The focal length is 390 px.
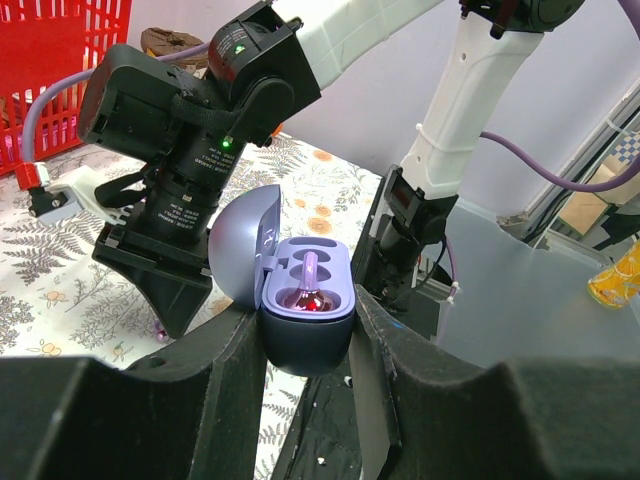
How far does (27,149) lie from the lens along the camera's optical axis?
0.944 feet

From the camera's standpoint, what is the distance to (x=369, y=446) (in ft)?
0.301

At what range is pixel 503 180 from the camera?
766 mm

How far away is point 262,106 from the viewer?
11.02 inches

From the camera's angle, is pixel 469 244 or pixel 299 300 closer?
pixel 299 300

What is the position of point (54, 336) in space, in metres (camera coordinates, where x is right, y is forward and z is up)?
(-0.240, 0.361, -0.087)

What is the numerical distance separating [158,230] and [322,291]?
9.56 inches

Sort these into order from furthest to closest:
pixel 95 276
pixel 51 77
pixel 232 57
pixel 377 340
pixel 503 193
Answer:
1. pixel 503 193
2. pixel 51 77
3. pixel 95 276
4. pixel 232 57
5. pixel 377 340

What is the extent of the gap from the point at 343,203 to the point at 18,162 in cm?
45.9

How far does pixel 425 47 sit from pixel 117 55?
1.873ft

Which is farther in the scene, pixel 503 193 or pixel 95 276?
pixel 503 193

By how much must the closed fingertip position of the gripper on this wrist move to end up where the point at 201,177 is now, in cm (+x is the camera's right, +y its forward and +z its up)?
(-8.5, 15.6, 6.9)

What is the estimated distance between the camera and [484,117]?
40.8 centimetres

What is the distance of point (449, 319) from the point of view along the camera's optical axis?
54.1 cm

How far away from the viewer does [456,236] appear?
70.5 centimetres

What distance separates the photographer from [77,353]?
357 millimetres

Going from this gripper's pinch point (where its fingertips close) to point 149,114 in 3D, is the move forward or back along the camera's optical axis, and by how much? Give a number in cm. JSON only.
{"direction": "forward", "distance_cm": 12.1}

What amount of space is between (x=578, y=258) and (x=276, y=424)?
0.721 meters

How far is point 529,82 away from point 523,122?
6.9 cm

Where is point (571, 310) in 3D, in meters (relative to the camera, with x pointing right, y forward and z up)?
(0.431, 0.644, -0.111)

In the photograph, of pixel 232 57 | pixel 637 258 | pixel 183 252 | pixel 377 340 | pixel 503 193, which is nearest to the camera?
pixel 377 340

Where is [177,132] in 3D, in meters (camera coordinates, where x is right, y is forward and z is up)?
(-0.098, 0.285, 0.081)

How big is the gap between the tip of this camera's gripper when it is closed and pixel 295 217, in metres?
0.455

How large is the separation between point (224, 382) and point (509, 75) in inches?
16.16

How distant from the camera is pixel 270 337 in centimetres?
10.7

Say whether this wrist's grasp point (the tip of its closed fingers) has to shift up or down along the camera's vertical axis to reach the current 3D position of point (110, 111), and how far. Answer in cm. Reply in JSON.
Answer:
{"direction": "up", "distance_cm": 10.5}

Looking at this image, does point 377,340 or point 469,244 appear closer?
point 377,340
